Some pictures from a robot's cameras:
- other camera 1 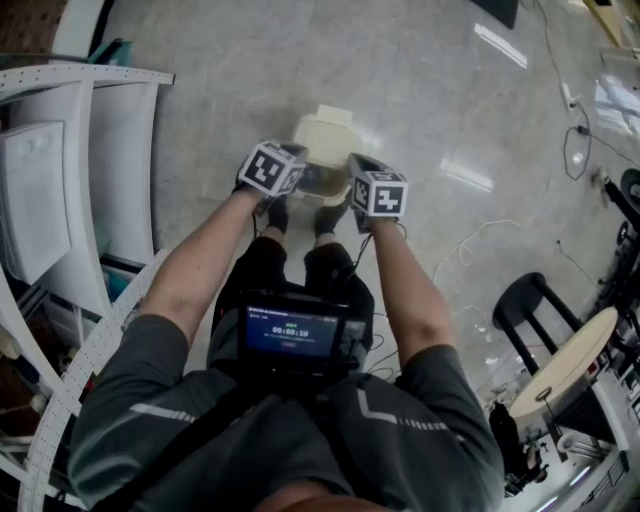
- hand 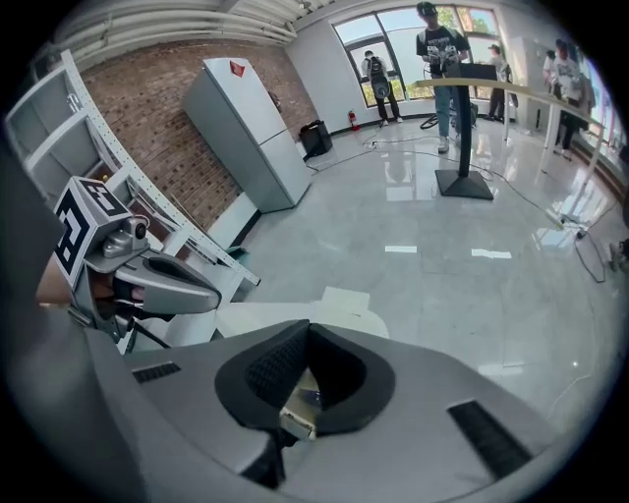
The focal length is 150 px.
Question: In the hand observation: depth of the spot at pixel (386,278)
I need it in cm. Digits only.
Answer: 64.2

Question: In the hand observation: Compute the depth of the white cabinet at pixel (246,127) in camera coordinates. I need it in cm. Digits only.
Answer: 84.4

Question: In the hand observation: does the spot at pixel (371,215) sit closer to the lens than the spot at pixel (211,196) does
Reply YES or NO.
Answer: YES

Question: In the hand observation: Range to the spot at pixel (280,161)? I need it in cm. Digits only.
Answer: 116.6

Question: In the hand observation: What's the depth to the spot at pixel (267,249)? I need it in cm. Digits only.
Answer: 121.3

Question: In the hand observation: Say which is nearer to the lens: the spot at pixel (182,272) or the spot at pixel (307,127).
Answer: spot at pixel (182,272)

